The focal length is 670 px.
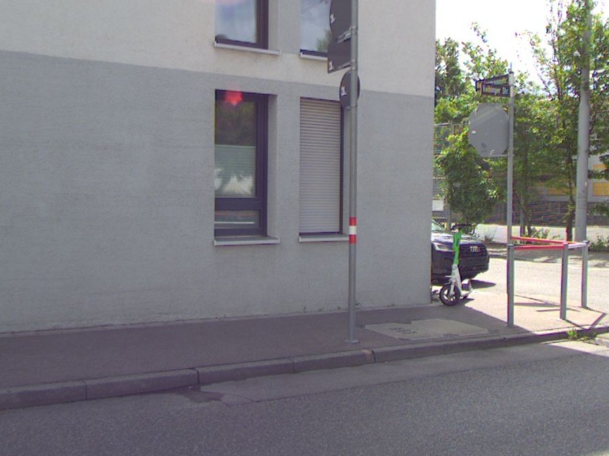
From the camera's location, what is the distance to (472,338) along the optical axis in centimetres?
795

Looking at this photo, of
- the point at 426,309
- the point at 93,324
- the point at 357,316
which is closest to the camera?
the point at 93,324

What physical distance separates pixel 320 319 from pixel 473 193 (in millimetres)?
18540

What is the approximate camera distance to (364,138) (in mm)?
9400

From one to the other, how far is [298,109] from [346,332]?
125 inches

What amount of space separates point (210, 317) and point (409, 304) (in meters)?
3.06

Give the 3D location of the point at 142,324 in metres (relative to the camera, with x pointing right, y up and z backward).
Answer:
(-1.78, -1.02, -7.26)

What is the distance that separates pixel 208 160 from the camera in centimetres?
831

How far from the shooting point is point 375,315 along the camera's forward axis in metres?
8.56

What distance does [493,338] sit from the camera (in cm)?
812

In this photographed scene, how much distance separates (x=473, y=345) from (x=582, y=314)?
2674mm

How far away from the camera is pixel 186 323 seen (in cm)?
742

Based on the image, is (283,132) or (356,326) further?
(283,132)

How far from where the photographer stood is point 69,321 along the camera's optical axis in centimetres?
706

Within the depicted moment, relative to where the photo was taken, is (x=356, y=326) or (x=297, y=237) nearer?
(x=356, y=326)

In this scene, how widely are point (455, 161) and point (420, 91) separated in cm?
1685

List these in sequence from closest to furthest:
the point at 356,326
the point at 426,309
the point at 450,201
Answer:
the point at 356,326, the point at 426,309, the point at 450,201

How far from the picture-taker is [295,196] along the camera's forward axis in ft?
29.6

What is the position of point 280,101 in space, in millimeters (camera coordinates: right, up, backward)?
(-314, 1543, -8507)

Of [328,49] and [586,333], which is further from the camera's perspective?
[586,333]

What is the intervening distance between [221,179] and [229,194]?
0.22 metres

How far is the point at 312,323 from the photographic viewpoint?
25.6 ft

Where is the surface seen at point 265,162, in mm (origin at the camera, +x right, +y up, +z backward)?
(-507, 794, -8529)
